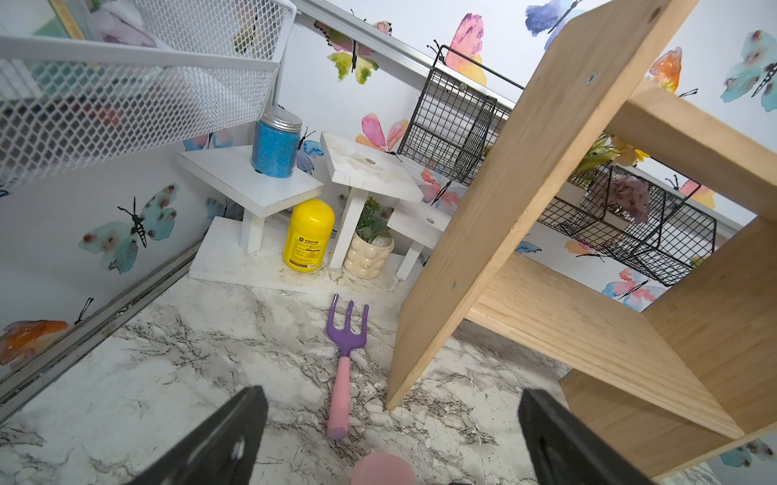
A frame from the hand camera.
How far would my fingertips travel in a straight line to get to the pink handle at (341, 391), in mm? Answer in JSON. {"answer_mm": 313}
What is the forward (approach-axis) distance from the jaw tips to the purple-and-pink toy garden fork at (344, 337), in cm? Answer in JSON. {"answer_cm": 27.6}
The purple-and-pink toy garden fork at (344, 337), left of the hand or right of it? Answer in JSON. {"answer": "left"}
